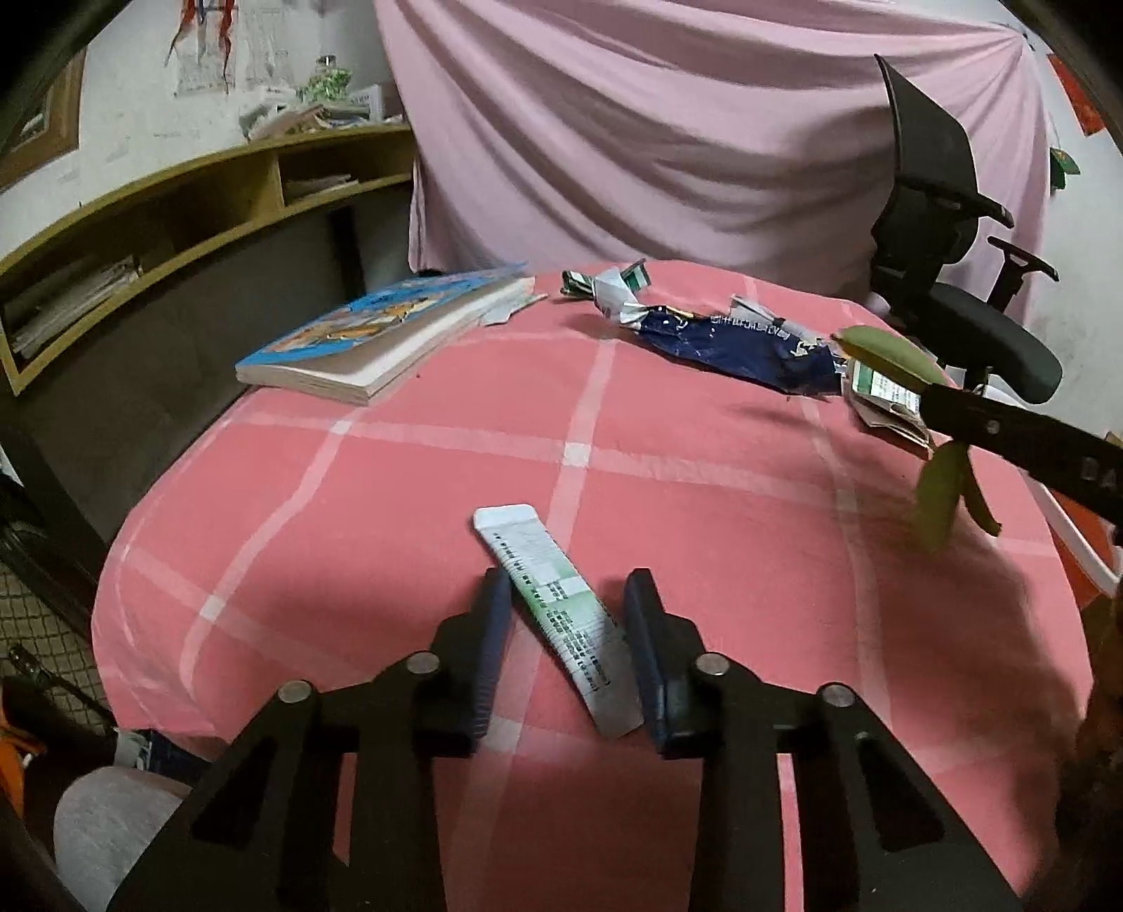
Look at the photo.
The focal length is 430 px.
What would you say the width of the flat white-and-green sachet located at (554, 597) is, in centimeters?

My estimate is 1.8 cm.

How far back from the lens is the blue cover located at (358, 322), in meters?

I'd say 0.241 m.

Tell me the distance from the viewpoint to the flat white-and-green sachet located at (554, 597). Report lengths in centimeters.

11.4 cm from the camera.

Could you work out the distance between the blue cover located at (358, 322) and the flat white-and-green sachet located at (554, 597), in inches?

Just about 8.8 in.

